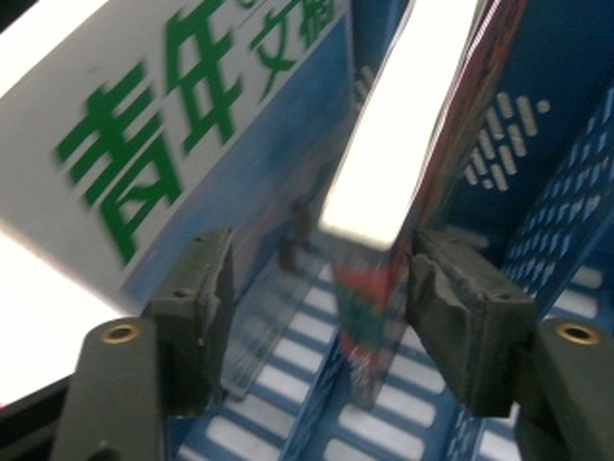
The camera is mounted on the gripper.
Operator: Please report the distance between the lens and the thin book at pixel (377,193). Give it in inches. A rough figure will do.
Robot: 3 inches.
Operator: From the camera, how far is the surface at (315,129) (inches)? A rough figure will do.
Robot: 9 inches.
Operator: Is the distance from the camera to the surface at (283,291) smaller than the distance from the camera to the surface at (244,315)? (yes/no)
Robot: No.
Operator: delta depth the surface at (229,371) vs the surface at (133,221) (inches)? A rough figure will do.
Robot: 5 inches.
Operator: i need the depth for the surface at (495,400)
Give it in inches. A rough figure will do.
Robot: 3 inches.
Operator: Can you tell how far the surface at (265,152) is from the camera (inches)? A rough figure will do.
Robot: 8 inches.
Operator: Could you work out the distance between the surface at (283,291) and the surface at (495,400) (inches)? A rough figure will do.
Robot: 9 inches.
